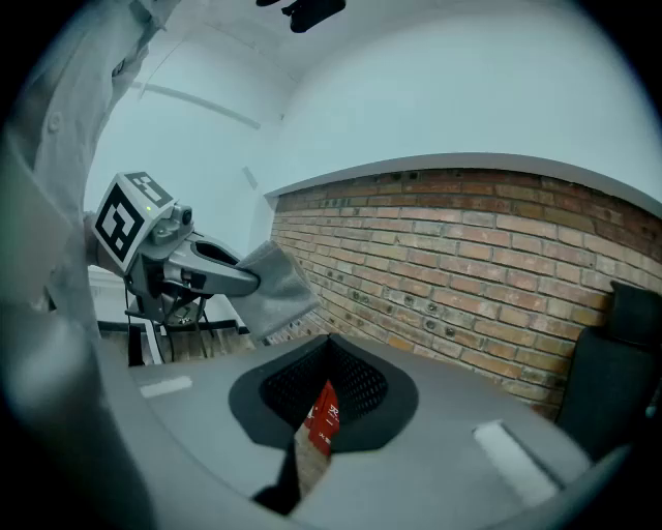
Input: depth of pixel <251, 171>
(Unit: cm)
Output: ~129.1 centimetres
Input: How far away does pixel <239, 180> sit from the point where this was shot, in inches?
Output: ~49.0 inches
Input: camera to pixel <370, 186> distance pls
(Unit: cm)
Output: ~73.7 centimetres
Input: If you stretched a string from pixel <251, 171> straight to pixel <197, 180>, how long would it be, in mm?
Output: ~513 millimetres
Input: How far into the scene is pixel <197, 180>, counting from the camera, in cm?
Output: ~103.2 centimetres
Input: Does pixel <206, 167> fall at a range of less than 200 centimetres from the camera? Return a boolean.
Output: True
